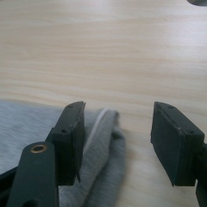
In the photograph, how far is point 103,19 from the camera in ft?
0.758

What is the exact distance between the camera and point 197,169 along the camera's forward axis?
0.070 m

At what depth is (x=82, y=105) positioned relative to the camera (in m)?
0.099

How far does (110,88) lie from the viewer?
16.6cm

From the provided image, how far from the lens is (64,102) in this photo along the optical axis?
0.573 feet

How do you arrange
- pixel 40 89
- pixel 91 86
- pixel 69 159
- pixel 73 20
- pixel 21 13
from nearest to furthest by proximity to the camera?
1. pixel 69 159
2. pixel 91 86
3. pixel 40 89
4. pixel 73 20
5. pixel 21 13

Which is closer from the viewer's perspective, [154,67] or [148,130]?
[148,130]

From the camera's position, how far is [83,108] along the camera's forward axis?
9.8 centimetres

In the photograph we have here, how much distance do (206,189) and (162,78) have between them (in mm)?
103

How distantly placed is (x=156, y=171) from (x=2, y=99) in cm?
17.8

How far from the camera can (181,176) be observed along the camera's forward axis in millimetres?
74

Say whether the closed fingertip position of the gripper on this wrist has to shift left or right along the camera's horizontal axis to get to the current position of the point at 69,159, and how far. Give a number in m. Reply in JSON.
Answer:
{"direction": "left", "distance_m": 0.021}

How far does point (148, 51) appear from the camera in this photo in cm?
17.7

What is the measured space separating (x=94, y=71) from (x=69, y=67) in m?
0.032

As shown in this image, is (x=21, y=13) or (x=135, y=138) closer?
(x=135, y=138)

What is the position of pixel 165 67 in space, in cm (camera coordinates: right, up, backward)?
(5.2, 3.0, -16.0)

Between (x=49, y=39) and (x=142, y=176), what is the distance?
0.675 ft

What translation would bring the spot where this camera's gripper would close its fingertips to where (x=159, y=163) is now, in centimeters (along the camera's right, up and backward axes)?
(2.8, -3.2, -0.7)

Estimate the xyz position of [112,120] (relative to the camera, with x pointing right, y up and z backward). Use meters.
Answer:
(0.005, -0.010, -0.113)

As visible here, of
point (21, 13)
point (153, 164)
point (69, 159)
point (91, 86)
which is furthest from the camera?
point (21, 13)

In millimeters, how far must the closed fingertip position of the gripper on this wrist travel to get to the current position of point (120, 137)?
25

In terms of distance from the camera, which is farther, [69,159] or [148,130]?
[148,130]

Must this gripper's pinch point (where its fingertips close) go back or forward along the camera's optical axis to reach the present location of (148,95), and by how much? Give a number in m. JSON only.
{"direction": "forward", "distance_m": 0.037}

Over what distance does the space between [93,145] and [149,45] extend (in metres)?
0.126

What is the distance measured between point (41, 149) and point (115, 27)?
0.605 feet

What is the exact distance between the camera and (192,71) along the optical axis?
148 millimetres

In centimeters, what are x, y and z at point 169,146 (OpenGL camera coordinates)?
(2.8, -1.9, -8.0)
